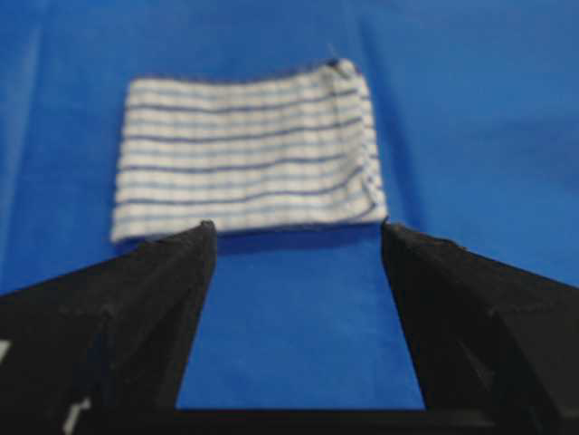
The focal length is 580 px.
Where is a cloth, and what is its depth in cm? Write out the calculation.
Location: (278, 151)
Edge pixels: (120, 159), (375, 139)
Span in the image = √((375 − 120)² + (159 − 139)²) = 256 px
True span ≈ 18.3 cm
Distance = focal length × true span ÷ span in the image = 580 × 18.3 ÷ 256 = 41.5 cm
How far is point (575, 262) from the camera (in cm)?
36.3
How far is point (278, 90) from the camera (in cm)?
44.3
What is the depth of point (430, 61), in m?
0.46
